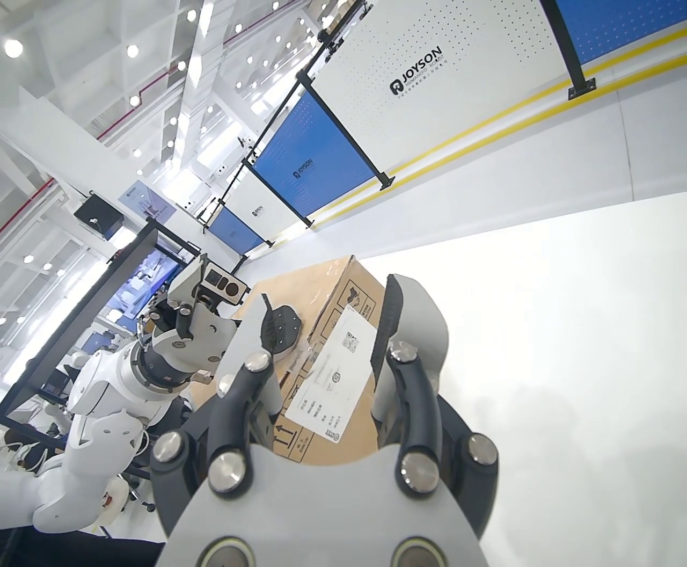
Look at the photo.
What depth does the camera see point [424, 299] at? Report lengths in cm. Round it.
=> 9 centimeters from the camera.
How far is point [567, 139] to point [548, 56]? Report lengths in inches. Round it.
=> Roughly 24 inches in a straight line.
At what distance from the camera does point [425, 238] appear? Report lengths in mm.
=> The depth is 1550 millimeters.
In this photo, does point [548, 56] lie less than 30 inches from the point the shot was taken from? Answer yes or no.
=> No
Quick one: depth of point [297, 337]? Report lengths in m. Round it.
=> 0.27 meters from the camera.
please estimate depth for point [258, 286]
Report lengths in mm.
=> Approximately 511 millimeters.
